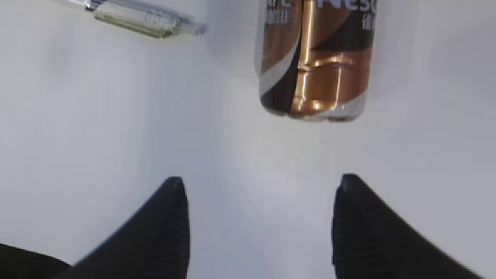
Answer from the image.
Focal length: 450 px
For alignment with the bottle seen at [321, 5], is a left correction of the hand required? No.
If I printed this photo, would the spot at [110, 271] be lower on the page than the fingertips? Yes.
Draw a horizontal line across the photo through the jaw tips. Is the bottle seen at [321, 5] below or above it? In the photo, the bottle seen at [321, 5] is above the jaw tips.
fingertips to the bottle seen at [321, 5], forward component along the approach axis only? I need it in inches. The forward distance from the fingertips along the gripper's axis to the bottle seen at [321, 5] is 4.4 in.
